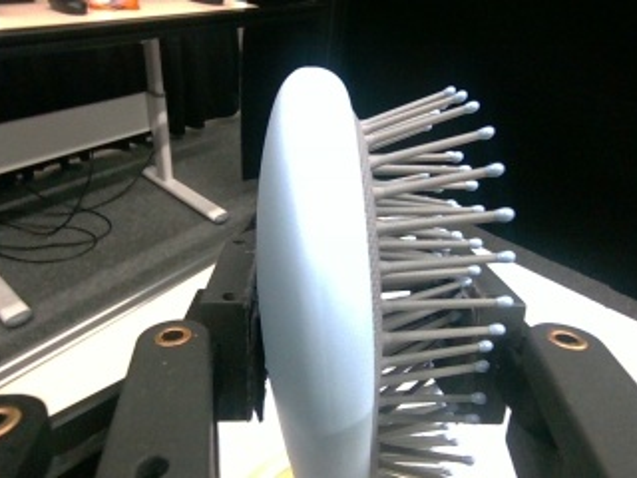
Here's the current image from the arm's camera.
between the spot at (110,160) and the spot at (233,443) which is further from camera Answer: spot at (110,160)
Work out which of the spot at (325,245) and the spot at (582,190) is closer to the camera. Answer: spot at (325,245)
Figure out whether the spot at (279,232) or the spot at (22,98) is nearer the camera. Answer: spot at (279,232)
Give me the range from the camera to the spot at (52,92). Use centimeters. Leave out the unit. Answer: 136.8
